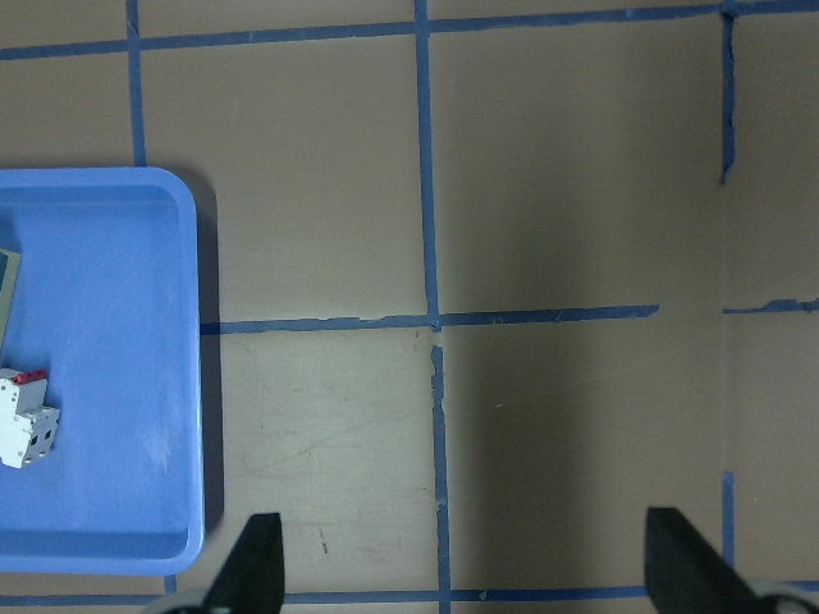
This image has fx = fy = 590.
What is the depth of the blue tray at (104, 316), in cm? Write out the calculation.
Real size ≈ 33.4 cm
Edges: (101, 169), (101, 573)
Apparent size = 573 - 169 = 404 px
Distance from the camera = focal length × real size / apparent size = 590 × 33.4 / 404 = 48.8 cm
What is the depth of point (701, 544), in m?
0.124
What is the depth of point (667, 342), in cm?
49.0
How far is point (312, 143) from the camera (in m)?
0.488
